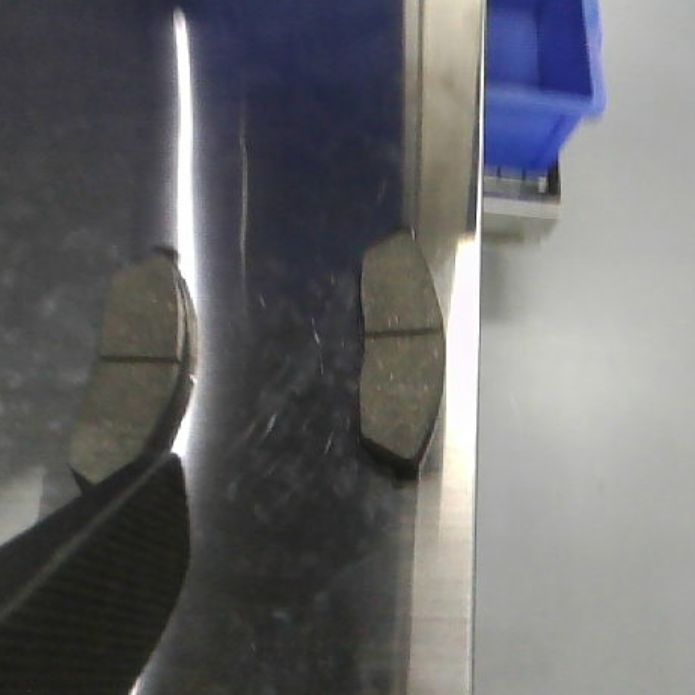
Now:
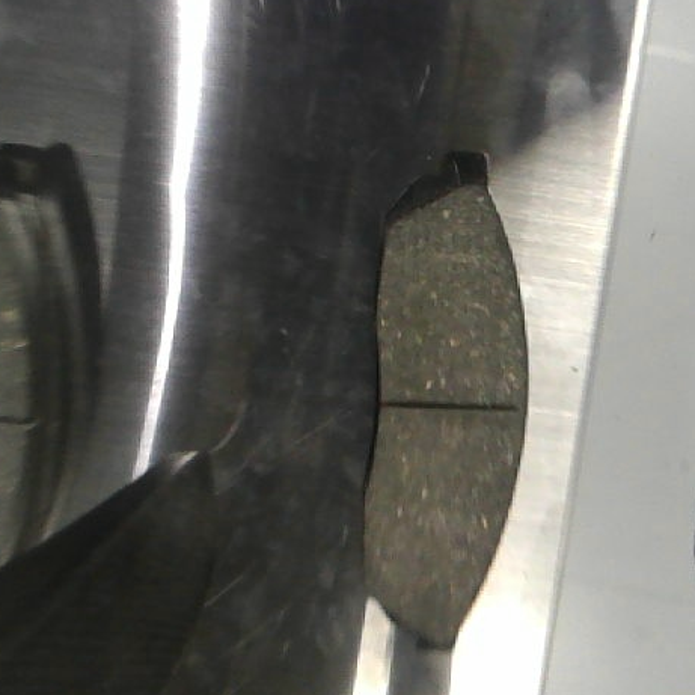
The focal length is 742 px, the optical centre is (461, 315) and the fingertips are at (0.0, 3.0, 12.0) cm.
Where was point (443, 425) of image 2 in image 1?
[399, 340]
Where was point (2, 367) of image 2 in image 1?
[164, 332]
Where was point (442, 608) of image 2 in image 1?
[407, 436]
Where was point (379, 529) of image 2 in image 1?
[368, 398]
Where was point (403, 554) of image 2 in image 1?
[382, 409]
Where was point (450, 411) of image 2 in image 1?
[401, 333]
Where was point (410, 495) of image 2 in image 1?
[384, 378]
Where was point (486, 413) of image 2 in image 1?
[421, 333]
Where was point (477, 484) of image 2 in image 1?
[419, 368]
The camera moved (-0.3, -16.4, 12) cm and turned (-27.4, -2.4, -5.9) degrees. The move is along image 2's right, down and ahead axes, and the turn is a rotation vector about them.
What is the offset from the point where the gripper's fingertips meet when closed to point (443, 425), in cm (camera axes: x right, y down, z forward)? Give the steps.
Same point in image 1: (399, 340)
Lens distortion: small
Corrected for the turn = (399, 340) rotated by (27.4, 2.4, 5.9) degrees = (443, -43)
Shift in y = -43 − 425 = -468 px
Pixels from centre = -43 − 315 = -358 px
Depth = (focal length × move down − pixels from centre × move ahead) ÷ shift = (742 × (-16.4) − (-358) × 12) ÷ (-468) = (-12168.8 − (-4296)) ÷ (-468) = -7872.8 ÷ (-468) = 16.8 cm
Right of the camera = (x − centre x) × depth ÷ focal length = (443 − 461) × 16.8 ÷ 742 = -0.4 cm
Down from the camera = (y − centre y) × depth ÷ focal length = (425 − 315) × 16.8 ÷ 742 = 2.5 cm
From the fingertips = (right, down, depth) − fingertips = (-0.4, 2.5, 16.8) − (0.0, 3.0, 12.0) = (-0.4, -0.5, 4.8) cm
Would closing now pinch that exact spot? no
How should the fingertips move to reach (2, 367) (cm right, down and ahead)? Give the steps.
Same point in image 1: (164, 332)
Lens distortion: small
Corrected for the turn = (164, 332) rotated by (27.4, 2.4, 5.9) degrees = (186, -79)
Shift in y = -79 − 367 = -446 px
Pixels from centre = -79 − 315 = -394 px
Depth = (focal length × move down − pixels from centre × move ahead) ÷ shift = (742 × (-16.4) − (-394) × 12) ÷ (-446) = (-12168.8 − (-4728)) ÷ (-446) = -7440.8 ÷ (-446) = 16.7 cm
Right of the camera = (x − centre x) × depth ÷ focal length = (2 − 461) × 16.7 ÷ 742 = -10.3 cm
Down from the camera = (y − centre y) × depth ÷ focal length = (367 − 315) × 16.7 ÷ 742 = 1.2 cm
From the fingertips = (right, down, depth) − fingertips = (-10.3, 1.2, 16.7) − (0.0, 3.0, 12.0) = (-10.3, -1.8, 4.7) cm
Would closing now pinch that exact spot? no
